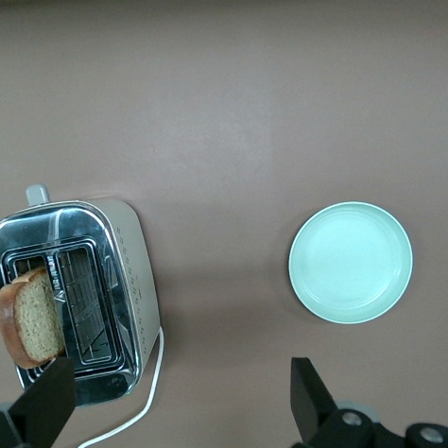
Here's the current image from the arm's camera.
<question>If the camera turned away from the toaster by mistake, from which edge of the view would the toaster leave, left or right?
(A) left
(B) right</question>
<answer>(A)</answer>
<question>If arms enter from the left and right edges of the photo and the nearer arm always does the grasp, should the left arm take the toaster?
(A) yes
(B) no</question>
<answer>(A)</answer>
